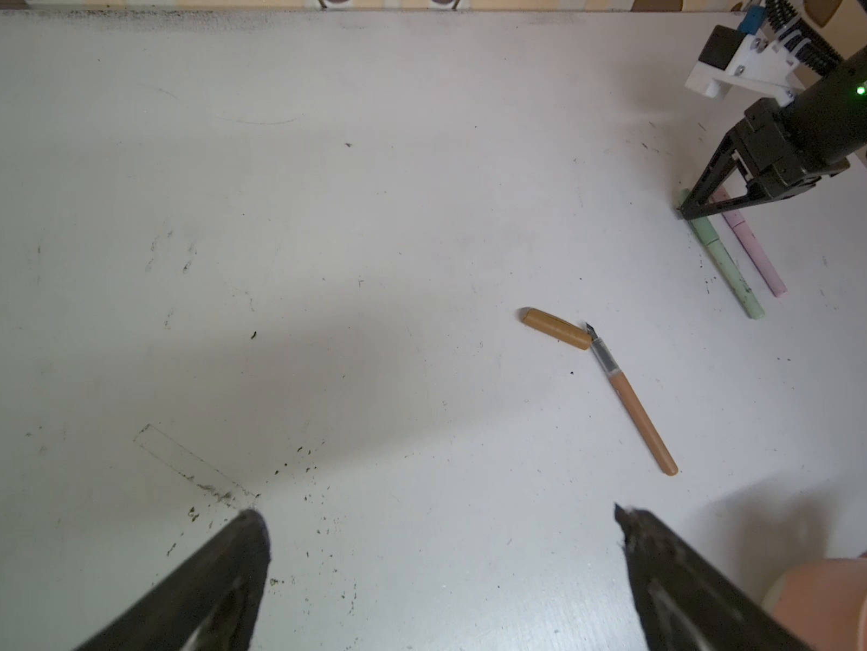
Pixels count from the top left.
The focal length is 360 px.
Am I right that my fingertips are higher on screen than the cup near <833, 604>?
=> Yes.
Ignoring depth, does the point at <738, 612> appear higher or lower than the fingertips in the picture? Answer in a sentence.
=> The point at <738, 612> is lower in the picture.
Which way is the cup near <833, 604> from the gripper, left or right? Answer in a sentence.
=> To center on the cup near <833, 604>, the arm must translate right.
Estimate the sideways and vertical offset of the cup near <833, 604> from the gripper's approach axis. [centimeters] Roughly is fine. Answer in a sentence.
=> The alignment correction needed for the cup near <833, 604> in the end effector's frame is 22 cm to the right and 14 cm down.
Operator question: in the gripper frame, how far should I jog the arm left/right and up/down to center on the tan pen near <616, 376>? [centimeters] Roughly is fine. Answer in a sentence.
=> To line the gripper up with the tan pen near <616, 376> in its own frame, it should move 14 cm to the right and 8 cm down.
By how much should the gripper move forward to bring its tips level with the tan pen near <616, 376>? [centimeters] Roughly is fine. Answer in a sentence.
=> Along the gripper's pointing direction, the tan pen near <616, 376> lies ahead of the fingertips by 18 cm.
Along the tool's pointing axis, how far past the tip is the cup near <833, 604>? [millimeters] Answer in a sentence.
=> For the fingertips to be even with the cup near <833, 604>, the arm must advance 54 mm.
